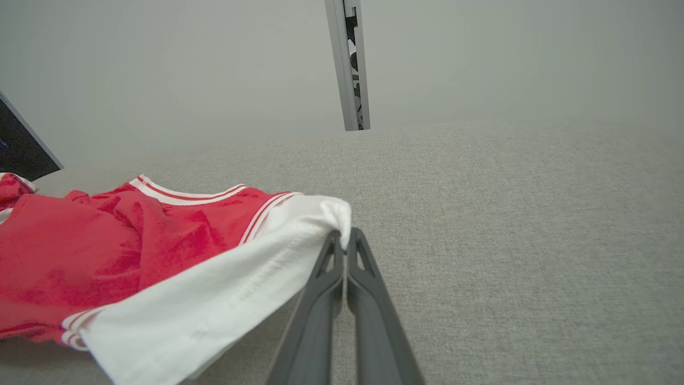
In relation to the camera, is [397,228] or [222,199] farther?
[222,199]

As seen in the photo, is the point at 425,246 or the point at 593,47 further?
the point at 593,47

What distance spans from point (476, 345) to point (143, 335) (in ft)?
0.518

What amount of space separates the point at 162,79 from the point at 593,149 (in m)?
0.834

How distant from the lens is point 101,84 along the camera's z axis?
65.2cm

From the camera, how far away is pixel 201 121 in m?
0.694

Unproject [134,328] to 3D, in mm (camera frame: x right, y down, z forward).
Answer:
(-89, 50, 111)

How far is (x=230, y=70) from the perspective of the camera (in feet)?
2.003

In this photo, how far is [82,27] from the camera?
571mm

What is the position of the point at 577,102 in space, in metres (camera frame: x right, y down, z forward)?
(0.521, -0.243, 0.564)

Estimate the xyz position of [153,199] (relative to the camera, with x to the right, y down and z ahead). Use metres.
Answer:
(-0.166, -0.012, 0.231)

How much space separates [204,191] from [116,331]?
200mm

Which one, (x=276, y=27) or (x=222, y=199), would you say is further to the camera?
(x=276, y=27)

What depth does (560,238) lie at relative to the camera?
0.178m

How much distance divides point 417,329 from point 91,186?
458 millimetres

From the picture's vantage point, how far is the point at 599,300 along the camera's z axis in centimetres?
14.4

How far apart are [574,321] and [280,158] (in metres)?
0.308

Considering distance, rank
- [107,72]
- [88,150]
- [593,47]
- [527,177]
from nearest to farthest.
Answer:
1. [527,177]
2. [593,47]
3. [107,72]
4. [88,150]

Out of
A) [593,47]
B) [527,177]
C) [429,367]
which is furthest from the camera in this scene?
[593,47]

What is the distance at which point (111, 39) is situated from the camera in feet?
1.918

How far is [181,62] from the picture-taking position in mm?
608

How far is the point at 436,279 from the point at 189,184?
28.6 centimetres

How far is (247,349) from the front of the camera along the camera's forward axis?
0.150 meters
